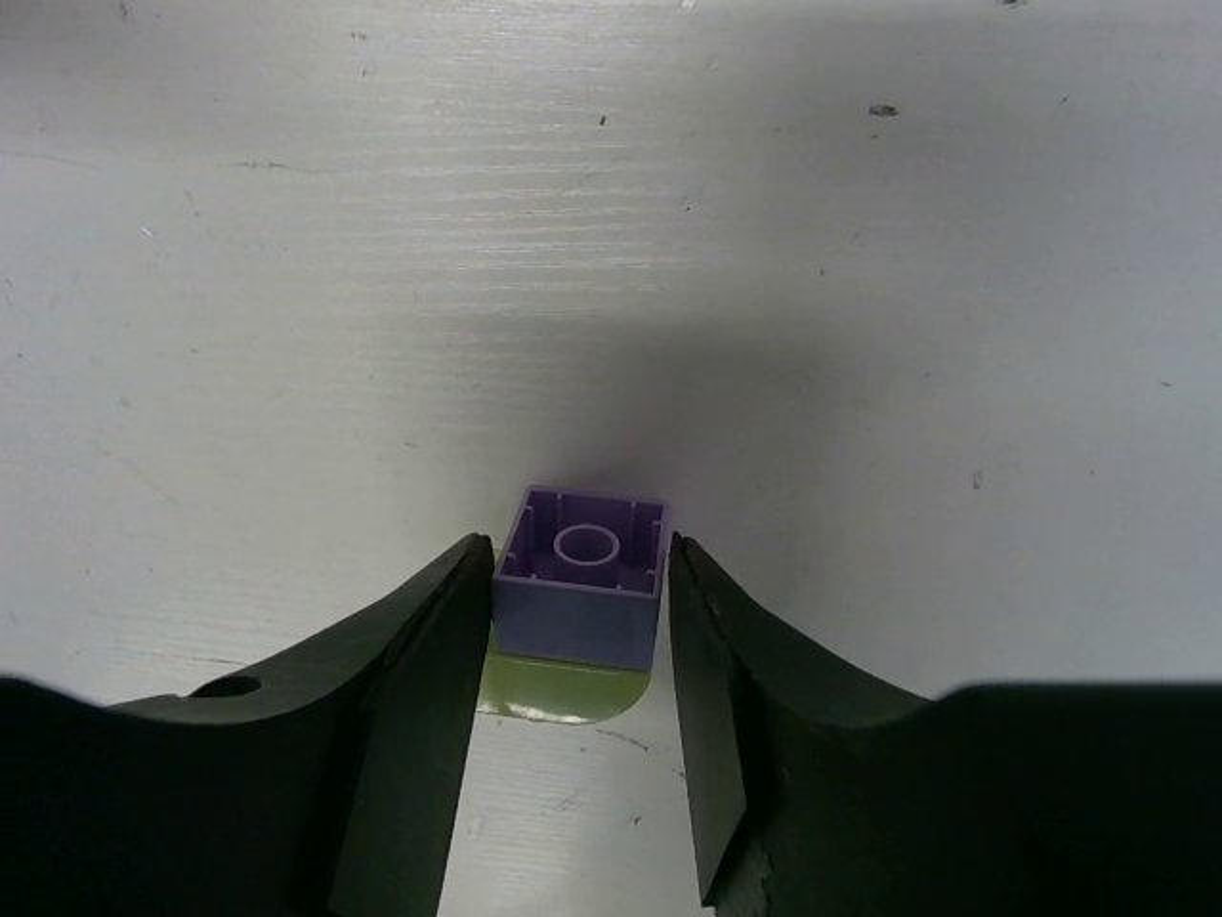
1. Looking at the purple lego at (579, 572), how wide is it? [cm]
3.1
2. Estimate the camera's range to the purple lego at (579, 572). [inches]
5.6
